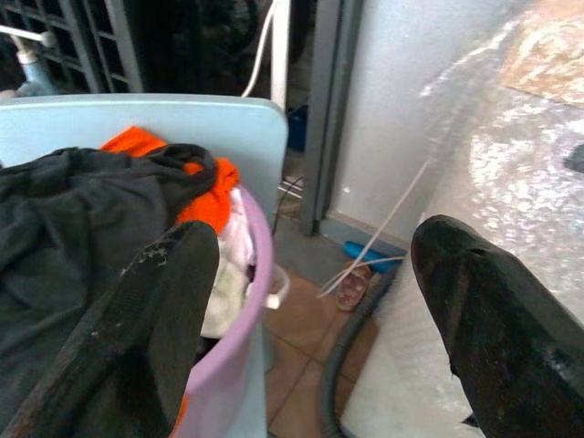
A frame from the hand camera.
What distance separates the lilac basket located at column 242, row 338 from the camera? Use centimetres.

29.4 cm

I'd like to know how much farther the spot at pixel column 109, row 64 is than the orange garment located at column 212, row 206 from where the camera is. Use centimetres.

73.0 cm

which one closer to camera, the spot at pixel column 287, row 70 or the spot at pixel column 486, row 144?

The spot at pixel column 486, row 144

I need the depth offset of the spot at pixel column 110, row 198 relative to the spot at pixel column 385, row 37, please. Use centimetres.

-44.0 cm

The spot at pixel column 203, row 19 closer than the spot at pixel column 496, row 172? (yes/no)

No

